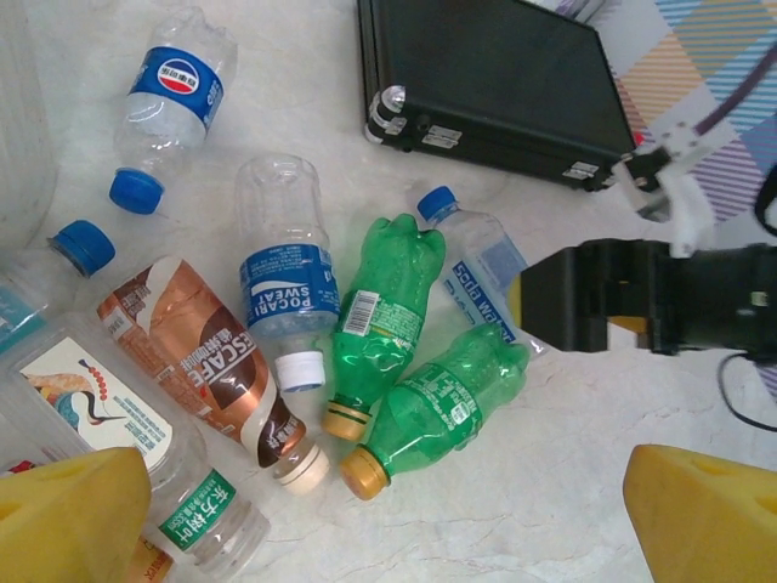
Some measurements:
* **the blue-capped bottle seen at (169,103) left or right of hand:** left
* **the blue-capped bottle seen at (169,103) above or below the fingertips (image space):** above
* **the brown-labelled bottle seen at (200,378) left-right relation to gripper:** left
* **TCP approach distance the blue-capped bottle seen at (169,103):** 0.28 metres
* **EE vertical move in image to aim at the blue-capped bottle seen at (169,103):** up
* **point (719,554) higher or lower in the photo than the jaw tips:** lower
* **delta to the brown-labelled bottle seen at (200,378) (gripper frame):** left by 0.10 metres, then down by 0.09 metres, then forward by 0.15 metres
